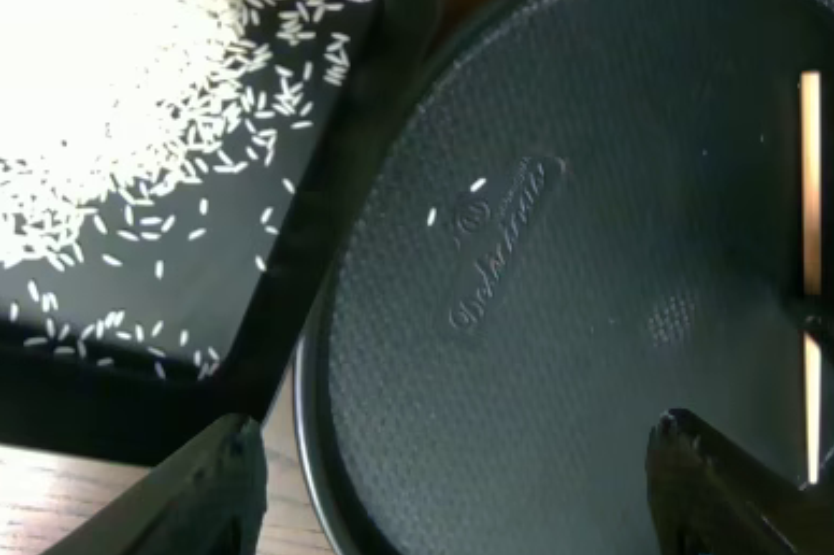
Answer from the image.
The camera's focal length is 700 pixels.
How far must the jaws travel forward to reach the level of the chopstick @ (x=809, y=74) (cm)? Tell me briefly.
The approach-axis offset between the TCP and the chopstick @ (x=809, y=74) is 24.9 centimetres.
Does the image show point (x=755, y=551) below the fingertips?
Yes.
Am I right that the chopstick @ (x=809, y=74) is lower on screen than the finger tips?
No.
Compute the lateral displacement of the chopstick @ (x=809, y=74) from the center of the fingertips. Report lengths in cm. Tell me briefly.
The left/right displacement of the chopstick @ (x=809, y=74) relative to the tool tip is 16.4 centimetres right.
